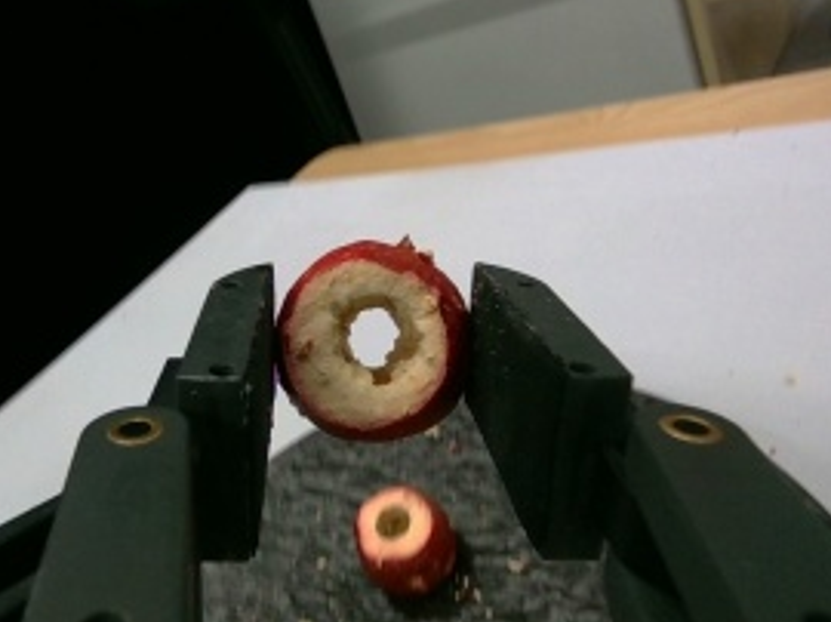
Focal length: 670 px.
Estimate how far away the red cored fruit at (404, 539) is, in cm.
18.9
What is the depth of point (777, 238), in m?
0.26
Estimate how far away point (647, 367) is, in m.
0.24
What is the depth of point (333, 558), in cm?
22.0
